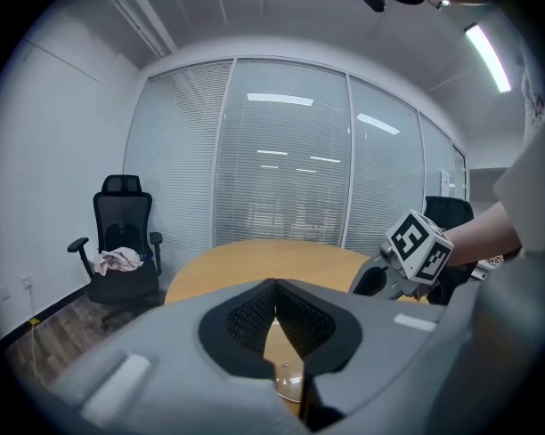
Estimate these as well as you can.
> Find the distance between pixel (222,205) and the camera.
The depth is 1.05m.
> Find the distance between pixel (193,233) and the camera.
The depth is 1.07m.
> Find the distance between pixel (170,228) and the camera.
The depth is 1.06m.
> Find the distance between pixel (301,124) and the camera.
The depth is 0.96m.
> Find the distance between pixel (223,253) and the camera.
The depth is 0.65m.
